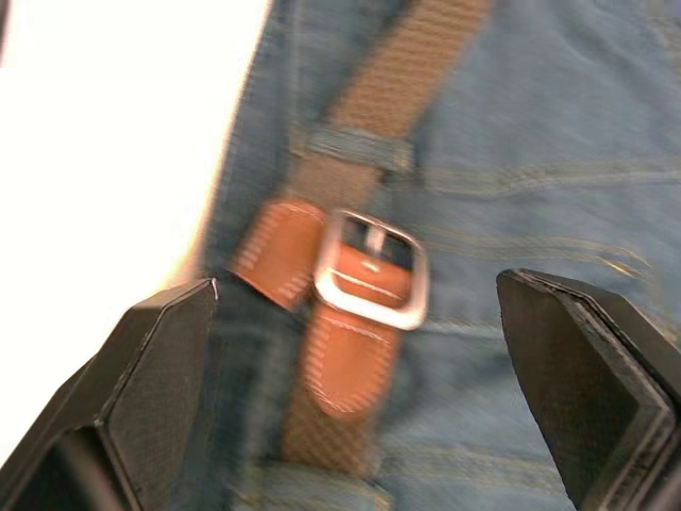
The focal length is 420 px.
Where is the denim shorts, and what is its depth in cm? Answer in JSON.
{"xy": [540, 164], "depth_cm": 21.0}
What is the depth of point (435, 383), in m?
0.165
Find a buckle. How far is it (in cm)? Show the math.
Location: (405, 318)
Opposite edges: (319, 251), (428, 287)
Apparent size = sqrt((428 - 319)**2 + (287 - 251)**2) = 115 px
Actual size ~ 4.4 cm
Distance = focal length * actual size / apparent size = 420 * 4.4 / 115 = 16.1 cm
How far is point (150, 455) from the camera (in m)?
0.066
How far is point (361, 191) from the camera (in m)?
0.179
